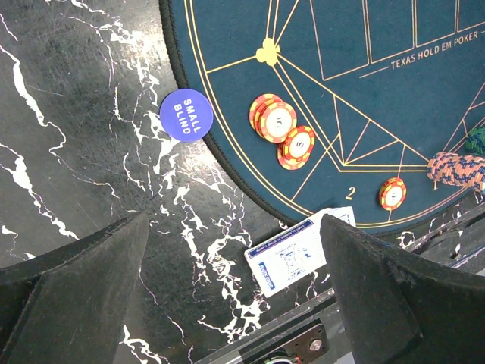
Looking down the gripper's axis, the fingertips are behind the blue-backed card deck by 7.8 centimeters.
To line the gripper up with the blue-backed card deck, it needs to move 6.6 centimeters right.
